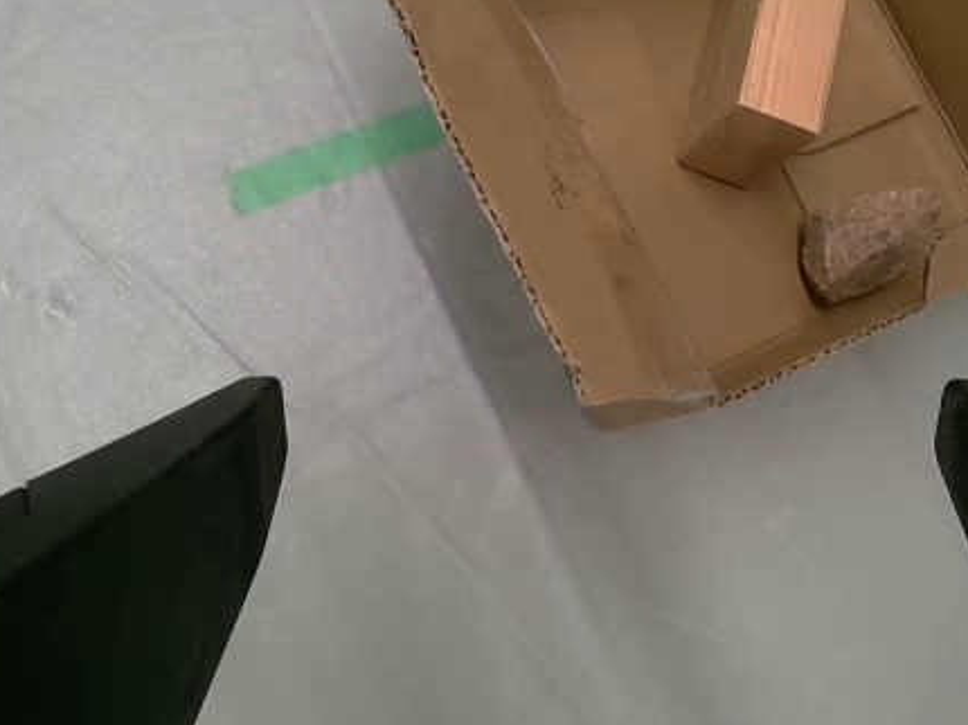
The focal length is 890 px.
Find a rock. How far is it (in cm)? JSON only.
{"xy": [861, 242], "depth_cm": 38.4}
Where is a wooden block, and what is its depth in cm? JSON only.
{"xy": [766, 70], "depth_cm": 34.7}
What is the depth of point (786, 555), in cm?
37.1
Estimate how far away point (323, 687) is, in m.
0.317
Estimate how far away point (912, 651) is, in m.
0.372
